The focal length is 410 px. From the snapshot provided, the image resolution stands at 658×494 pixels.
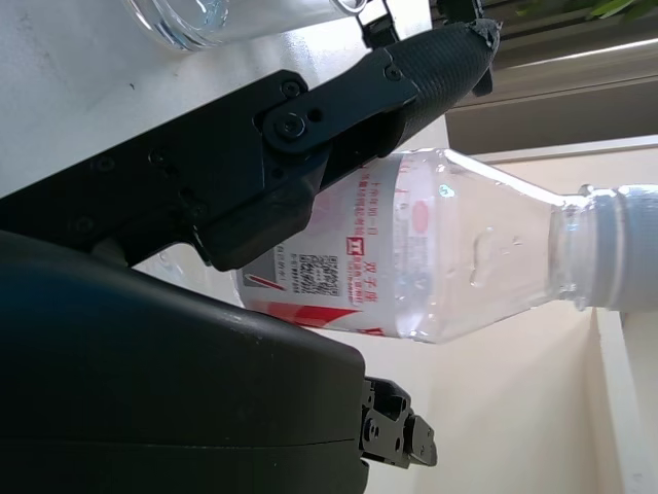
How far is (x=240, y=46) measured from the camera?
0.200 meters

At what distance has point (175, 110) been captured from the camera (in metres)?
0.168
